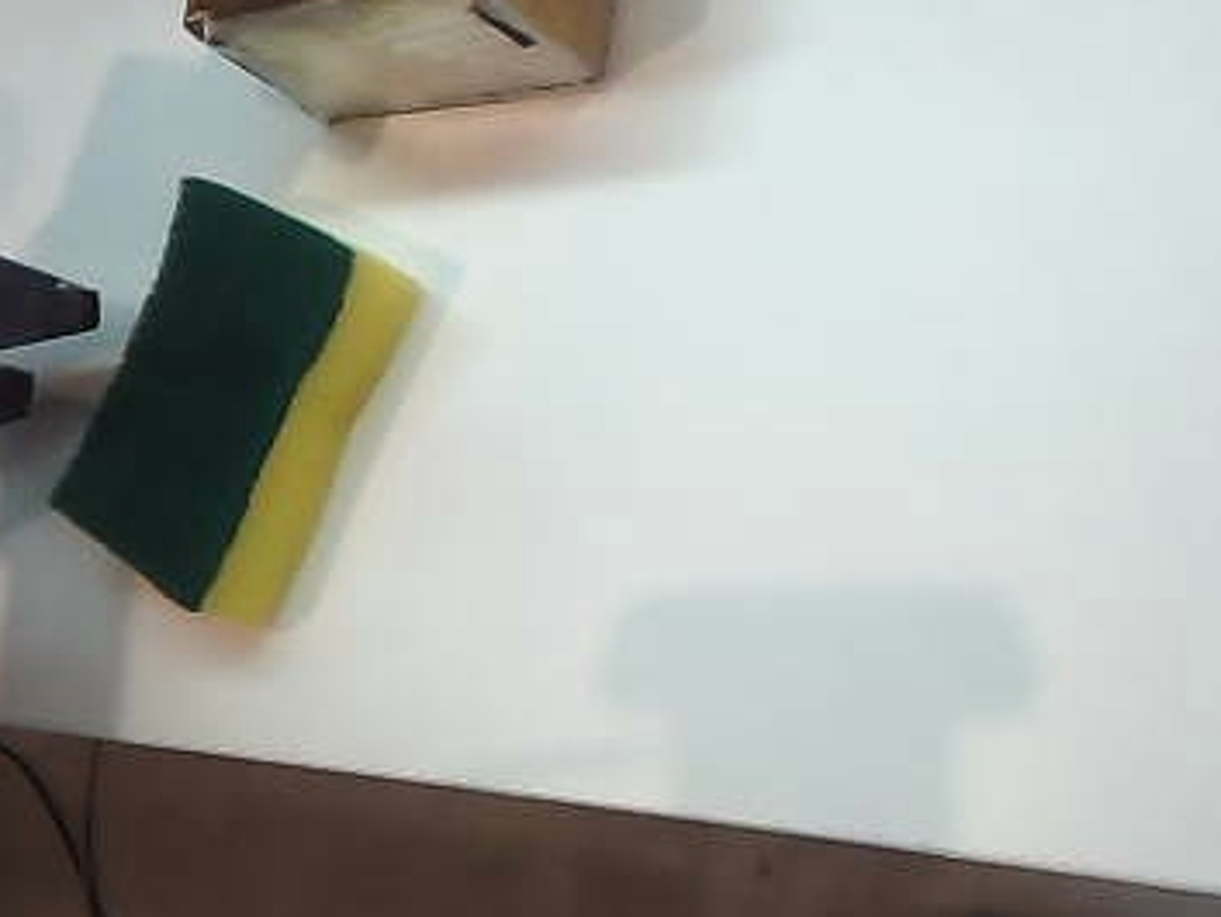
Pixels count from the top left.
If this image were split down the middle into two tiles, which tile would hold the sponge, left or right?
Left
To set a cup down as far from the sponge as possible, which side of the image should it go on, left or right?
Right
